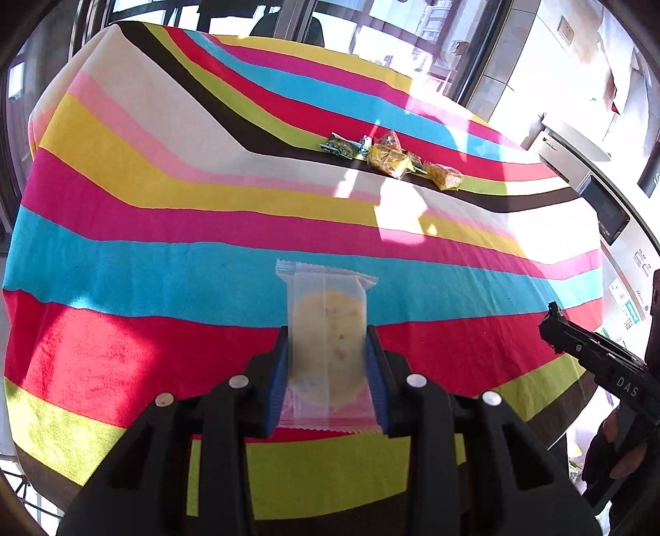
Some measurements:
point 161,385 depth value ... 10.2 centimetres
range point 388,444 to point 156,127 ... 31.3 centimetres
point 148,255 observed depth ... 15.1 centimetres
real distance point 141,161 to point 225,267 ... 14.1 centimetres
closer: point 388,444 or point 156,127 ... point 388,444
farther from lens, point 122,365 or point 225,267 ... point 225,267
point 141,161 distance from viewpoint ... 17.0 centimetres
